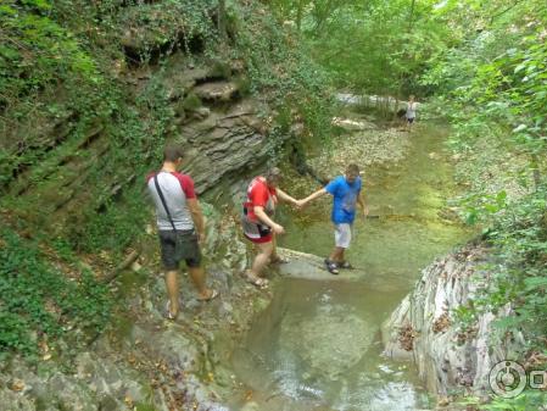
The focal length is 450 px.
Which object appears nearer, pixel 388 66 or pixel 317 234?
pixel 317 234

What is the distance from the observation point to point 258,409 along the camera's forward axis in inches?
175

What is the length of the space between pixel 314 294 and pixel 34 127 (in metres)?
4.29

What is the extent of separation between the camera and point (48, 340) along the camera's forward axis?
4.15m

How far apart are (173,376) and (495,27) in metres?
7.77

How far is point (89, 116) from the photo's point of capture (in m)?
5.83

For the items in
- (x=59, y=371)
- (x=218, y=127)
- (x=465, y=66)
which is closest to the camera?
(x=59, y=371)

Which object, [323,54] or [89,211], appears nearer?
[89,211]

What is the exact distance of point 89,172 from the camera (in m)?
5.72

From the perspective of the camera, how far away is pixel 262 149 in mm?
9000

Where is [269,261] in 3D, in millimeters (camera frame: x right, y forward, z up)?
(-53, 7430, -929)

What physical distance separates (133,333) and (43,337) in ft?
3.21

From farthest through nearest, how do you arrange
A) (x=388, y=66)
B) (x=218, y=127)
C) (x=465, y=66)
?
(x=388, y=66)
(x=218, y=127)
(x=465, y=66)

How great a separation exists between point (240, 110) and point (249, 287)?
366 cm

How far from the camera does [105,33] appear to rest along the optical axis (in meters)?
6.62

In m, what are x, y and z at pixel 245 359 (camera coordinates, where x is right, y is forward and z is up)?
(-0.33, 5.34, -1.82)

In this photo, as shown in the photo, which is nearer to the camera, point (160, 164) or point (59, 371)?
point (59, 371)

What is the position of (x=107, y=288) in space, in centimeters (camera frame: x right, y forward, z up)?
(-182, 508, -91)

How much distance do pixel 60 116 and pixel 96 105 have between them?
61cm

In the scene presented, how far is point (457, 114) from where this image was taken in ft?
21.0

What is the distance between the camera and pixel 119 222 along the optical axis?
19.0ft

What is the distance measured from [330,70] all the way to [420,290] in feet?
42.1

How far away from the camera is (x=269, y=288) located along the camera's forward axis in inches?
268
